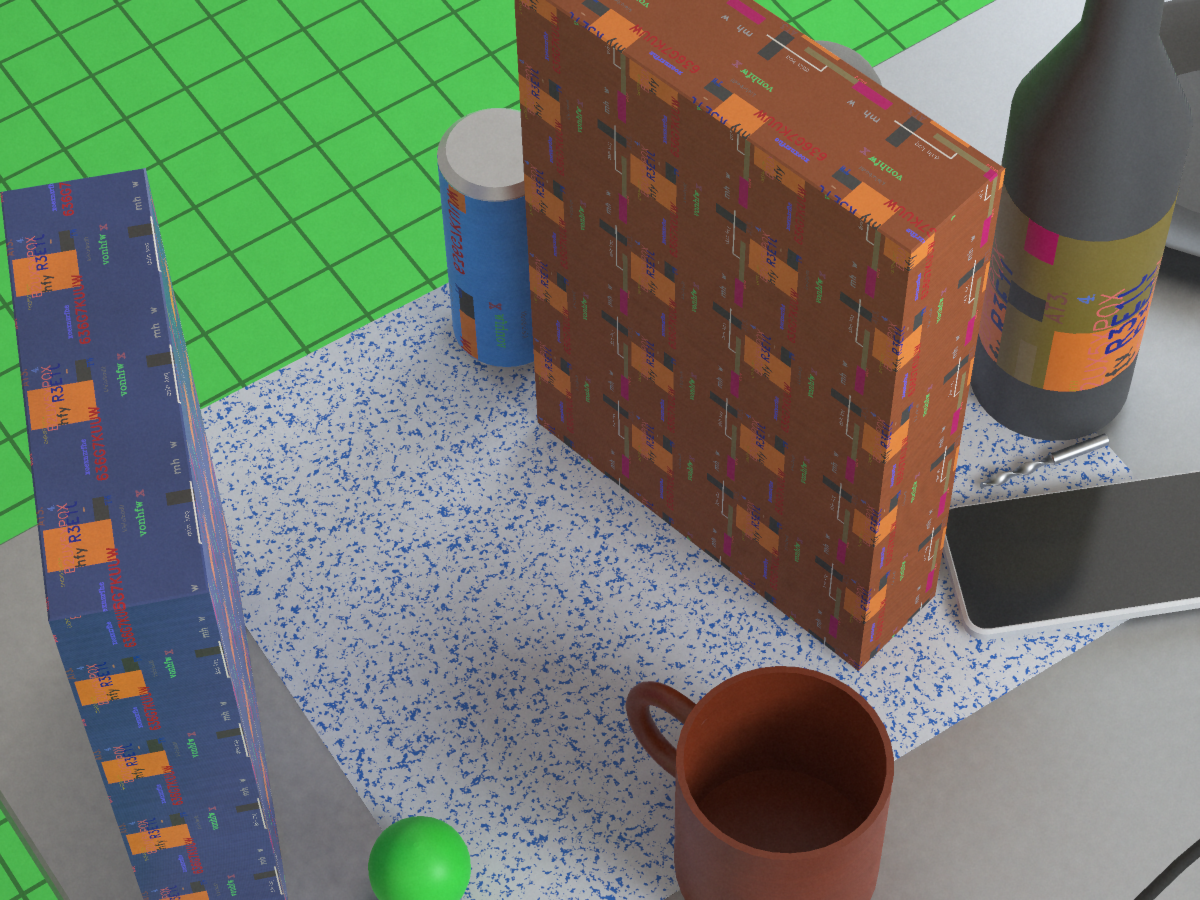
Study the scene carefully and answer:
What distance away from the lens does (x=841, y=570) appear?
3.967ft

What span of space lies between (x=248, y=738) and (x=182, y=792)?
1.25 inches

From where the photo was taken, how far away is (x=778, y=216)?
3.478ft

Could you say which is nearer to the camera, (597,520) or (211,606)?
(211,606)

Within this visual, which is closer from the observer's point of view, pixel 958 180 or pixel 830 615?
pixel 958 180

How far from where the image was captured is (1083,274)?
1223mm

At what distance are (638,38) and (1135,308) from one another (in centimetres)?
30.6

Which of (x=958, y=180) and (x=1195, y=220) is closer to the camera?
(x=958, y=180)

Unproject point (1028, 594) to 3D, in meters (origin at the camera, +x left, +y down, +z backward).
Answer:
(-0.191, 0.064, -1.272)

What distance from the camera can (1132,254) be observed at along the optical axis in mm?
1217

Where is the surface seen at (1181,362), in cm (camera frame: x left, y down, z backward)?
(-27.6, -4.1, -135.3)

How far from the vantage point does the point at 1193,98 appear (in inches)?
56.65

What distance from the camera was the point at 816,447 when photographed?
3.789ft

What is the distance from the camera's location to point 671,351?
1.192 m

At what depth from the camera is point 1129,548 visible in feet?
4.217

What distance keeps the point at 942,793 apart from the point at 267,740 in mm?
294

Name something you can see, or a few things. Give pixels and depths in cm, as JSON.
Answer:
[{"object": "mug", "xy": [773, 785], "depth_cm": 122.6}, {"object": "ball", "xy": [419, 861], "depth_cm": 116.7}]

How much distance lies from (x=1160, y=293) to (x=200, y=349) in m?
0.940
